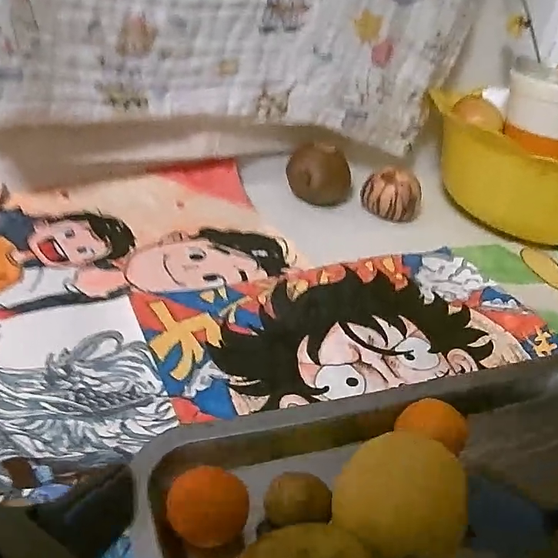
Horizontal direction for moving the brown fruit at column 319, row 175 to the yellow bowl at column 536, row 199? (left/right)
right
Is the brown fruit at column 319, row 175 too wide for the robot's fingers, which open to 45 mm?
yep
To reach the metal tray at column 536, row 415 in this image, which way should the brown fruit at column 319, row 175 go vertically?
down
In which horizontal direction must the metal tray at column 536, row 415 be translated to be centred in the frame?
left
